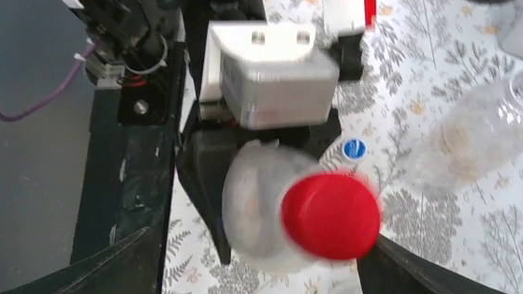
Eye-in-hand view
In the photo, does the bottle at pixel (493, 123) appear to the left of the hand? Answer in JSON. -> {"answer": false}
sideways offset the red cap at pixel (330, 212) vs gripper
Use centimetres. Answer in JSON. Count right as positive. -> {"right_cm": 2.4}
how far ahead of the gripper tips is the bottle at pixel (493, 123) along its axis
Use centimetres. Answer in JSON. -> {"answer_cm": 12.2}
